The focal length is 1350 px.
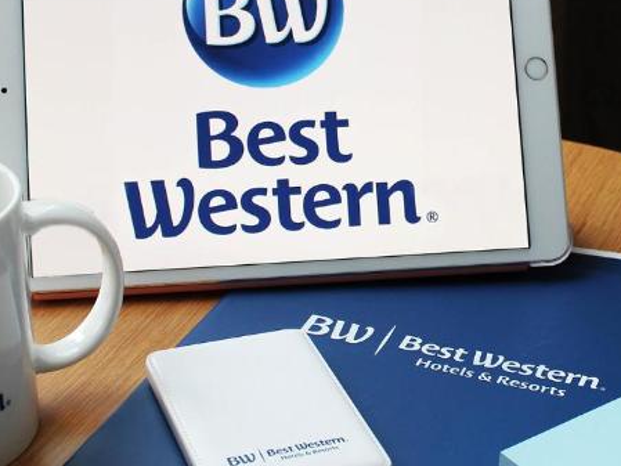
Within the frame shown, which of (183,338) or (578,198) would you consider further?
(578,198)

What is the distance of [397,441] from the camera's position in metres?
0.62

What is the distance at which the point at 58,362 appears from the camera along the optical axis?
65cm

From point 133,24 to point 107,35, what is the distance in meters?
0.02

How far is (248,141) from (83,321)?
135mm

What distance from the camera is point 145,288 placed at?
29.4 inches

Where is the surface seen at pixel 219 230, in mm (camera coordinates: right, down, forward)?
(-49, -2, 752)

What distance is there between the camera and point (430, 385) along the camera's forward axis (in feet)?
2.17

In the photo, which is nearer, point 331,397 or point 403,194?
point 331,397

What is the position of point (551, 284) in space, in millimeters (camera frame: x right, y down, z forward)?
(135, 29, 752)

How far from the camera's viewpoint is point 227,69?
29.7 inches

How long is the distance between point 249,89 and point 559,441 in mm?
276

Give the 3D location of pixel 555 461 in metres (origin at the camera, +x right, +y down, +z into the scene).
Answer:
(0.11, 0.10, 0.58)

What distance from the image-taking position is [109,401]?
2.18 ft

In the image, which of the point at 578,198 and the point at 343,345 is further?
the point at 578,198

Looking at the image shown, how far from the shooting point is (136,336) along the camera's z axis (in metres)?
0.72

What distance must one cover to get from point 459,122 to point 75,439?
0.92ft

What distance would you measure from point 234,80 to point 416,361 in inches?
7.5

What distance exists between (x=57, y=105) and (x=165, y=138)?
0.06 m

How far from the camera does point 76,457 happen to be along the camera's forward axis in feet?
2.05

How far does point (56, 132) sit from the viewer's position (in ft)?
2.45
